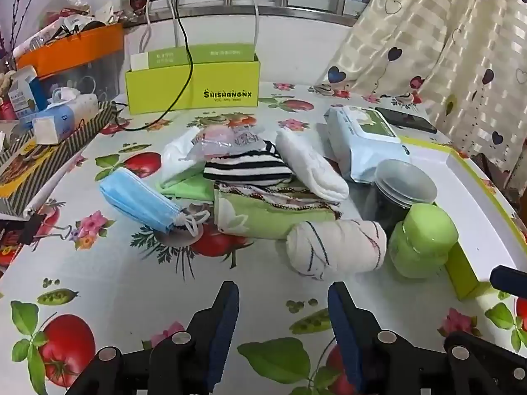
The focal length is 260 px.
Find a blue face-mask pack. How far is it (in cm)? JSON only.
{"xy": [121, 189], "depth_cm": 20.6}
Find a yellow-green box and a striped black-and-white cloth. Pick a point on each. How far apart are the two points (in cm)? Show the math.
Yellow-green box: at (223, 84), depth ≈ 43.3 cm
Striped black-and-white cloth: at (262, 166), depth ≈ 20.1 cm
Gap in the image plane ≈ 24.3 cm
Depth gap = 43.3 − 20.1 = 23.2 cm
Distance = √(gap in the image plane² + depth gap²) = √(24.3² + 23.2²) = 33.6 cm
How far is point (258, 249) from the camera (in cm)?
23.2
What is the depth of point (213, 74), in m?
0.413
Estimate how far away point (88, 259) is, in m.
0.199
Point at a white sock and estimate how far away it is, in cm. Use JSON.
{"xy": [307, 163], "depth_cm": 18.4}
